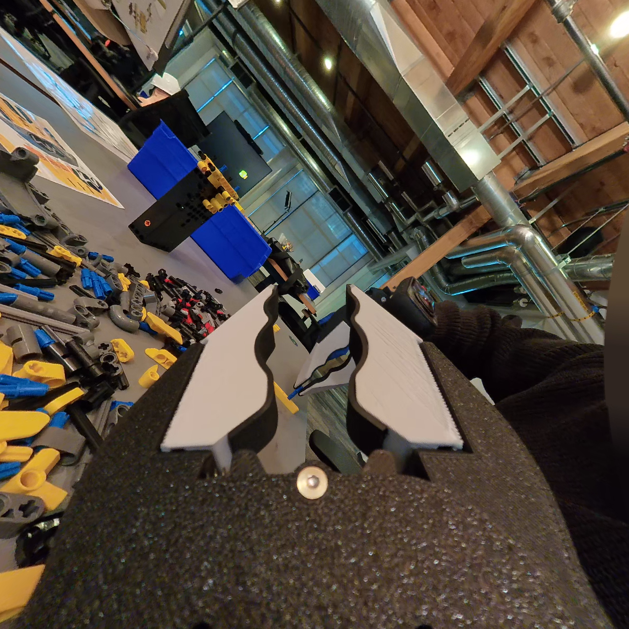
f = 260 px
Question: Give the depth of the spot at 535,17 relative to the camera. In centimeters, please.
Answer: Its depth is about 200.9 centimeters.

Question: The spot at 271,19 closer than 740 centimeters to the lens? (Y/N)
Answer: Y.

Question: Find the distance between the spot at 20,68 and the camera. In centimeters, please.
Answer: Roughly 36.4 centimeters from the viewpoint.

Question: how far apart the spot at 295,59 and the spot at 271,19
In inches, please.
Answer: Roughly 33.4 inches.

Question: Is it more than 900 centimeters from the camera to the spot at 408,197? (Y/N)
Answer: N.

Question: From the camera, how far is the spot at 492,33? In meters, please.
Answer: Around 1.950 meters.

